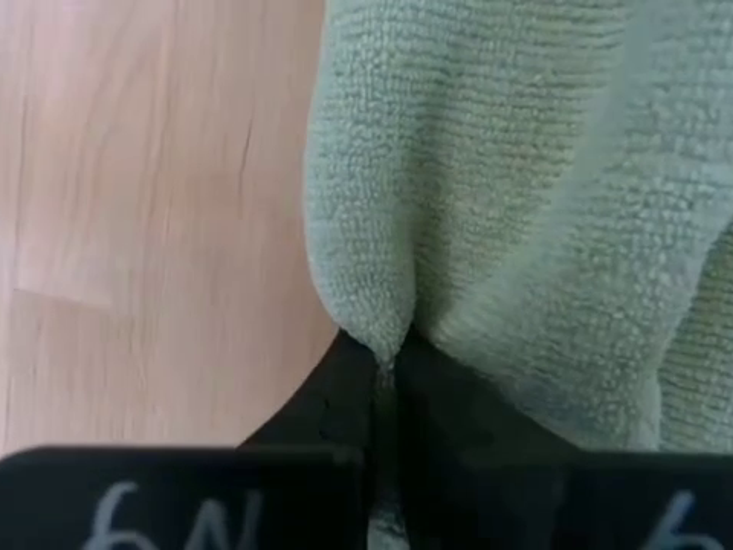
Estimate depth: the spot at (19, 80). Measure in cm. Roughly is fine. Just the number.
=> 11
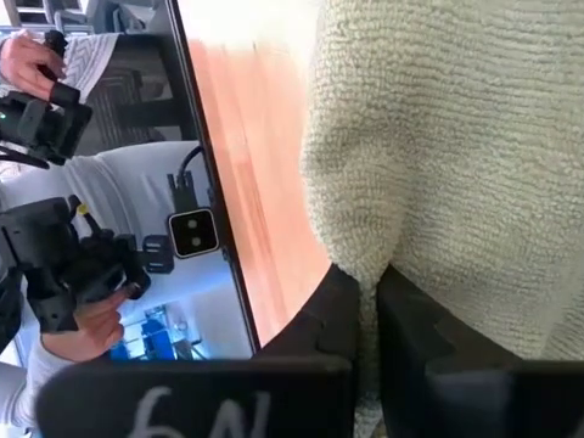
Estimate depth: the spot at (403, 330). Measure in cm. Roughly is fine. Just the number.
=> 7
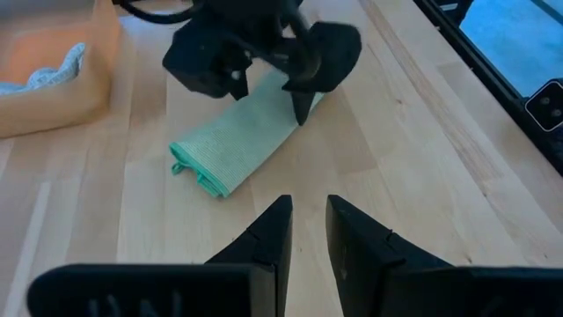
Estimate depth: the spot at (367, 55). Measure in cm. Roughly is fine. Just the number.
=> 42
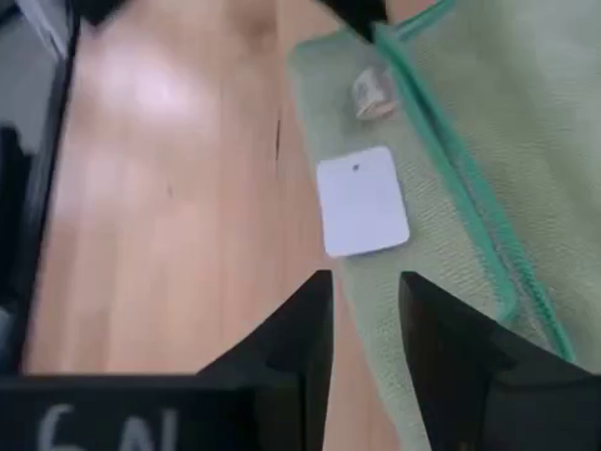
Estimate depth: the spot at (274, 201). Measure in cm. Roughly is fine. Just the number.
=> 23
